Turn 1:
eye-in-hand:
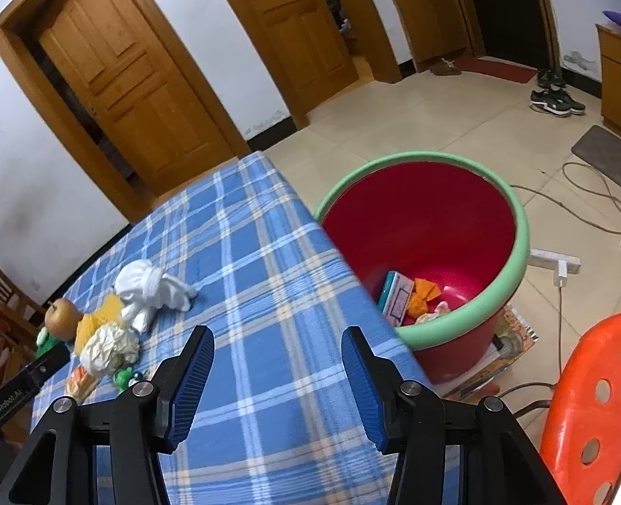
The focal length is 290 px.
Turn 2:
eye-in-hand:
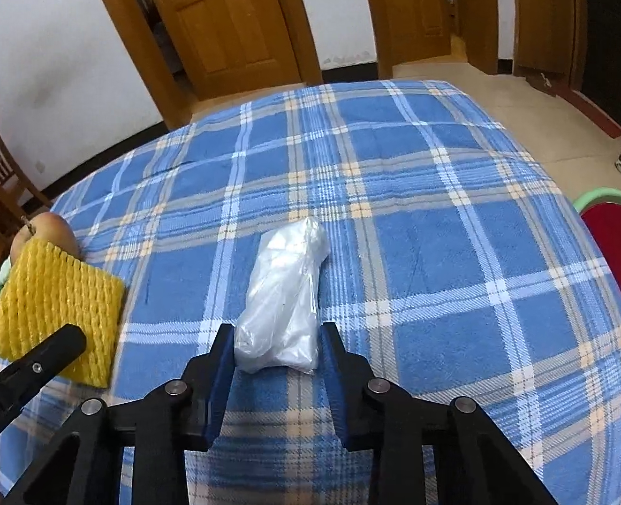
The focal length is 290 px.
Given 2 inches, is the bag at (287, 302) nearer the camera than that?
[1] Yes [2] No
2

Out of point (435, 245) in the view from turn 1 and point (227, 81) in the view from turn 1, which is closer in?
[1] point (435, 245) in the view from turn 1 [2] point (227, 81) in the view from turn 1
1

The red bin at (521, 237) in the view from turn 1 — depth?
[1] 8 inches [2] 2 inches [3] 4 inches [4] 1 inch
1

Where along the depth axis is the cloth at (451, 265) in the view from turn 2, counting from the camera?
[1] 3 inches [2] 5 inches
2

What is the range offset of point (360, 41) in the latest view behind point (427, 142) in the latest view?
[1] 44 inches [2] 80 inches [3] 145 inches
1

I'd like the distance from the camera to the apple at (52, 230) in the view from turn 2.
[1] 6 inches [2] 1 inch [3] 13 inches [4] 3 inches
1

